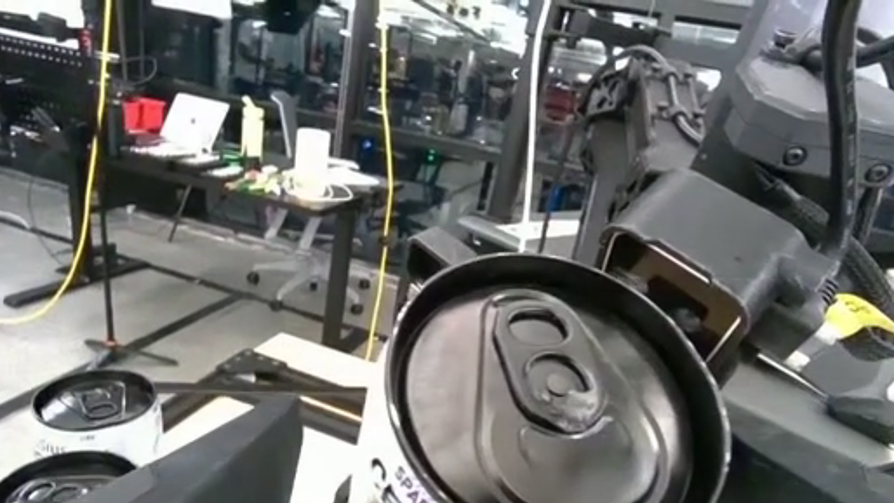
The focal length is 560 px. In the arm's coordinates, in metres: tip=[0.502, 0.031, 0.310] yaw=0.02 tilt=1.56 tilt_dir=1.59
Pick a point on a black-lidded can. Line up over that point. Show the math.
Black-lidded can: at (56, 479)
Spot straight below the gripper: (478, 416)
Gap right in the image ~ -0.140 m
Gap up in the image ~ 0.092 m (measured in the arm's xy plane; from this camera angle, the point appears below the landing spot)
Image right, in the arm's axes = (cos(yaw), sin(yaw)) = (cos(0.02), sin(0.02)) = (1.000, 0.020)
Image up, in the arm's axes = (-sin(yaw), cos(yaw)) = (-0.020, 1.000)
Move = gap right * image right + gap up * image up = -0.140 * (1.000, 0.020) + 0.092 * (-0.020, 1.000) = (-0.142, 0.089) m
Goal = tip + move = (0.502, 0.031) + (-0.142, 0.089) = (0.360, 0.120) m
Distance to move = sqrt((-0.142)**2 + 0.089**2) = 0.168 m
Already lined up (within 0.02 m)? 0.168 >= 0.02, so no
